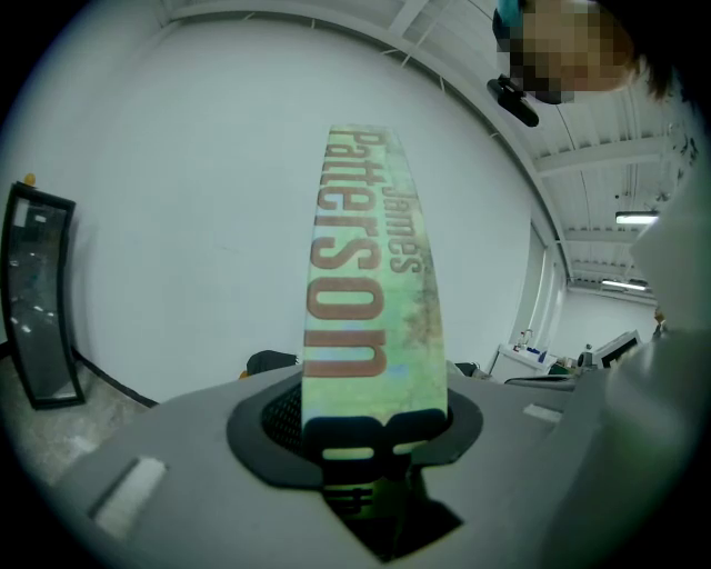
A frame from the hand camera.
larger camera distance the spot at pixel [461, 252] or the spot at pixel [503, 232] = spot at pixel [503, 232]
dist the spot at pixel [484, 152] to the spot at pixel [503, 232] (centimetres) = 64.2
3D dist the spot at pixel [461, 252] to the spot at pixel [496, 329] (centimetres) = 81.3
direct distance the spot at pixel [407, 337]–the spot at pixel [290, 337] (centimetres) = 64.8
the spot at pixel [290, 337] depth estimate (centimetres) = 61.6
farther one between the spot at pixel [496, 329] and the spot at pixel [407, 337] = spot at pixel [496, 329]
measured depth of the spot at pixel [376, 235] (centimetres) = 7.7
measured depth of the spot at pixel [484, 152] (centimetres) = 89.8
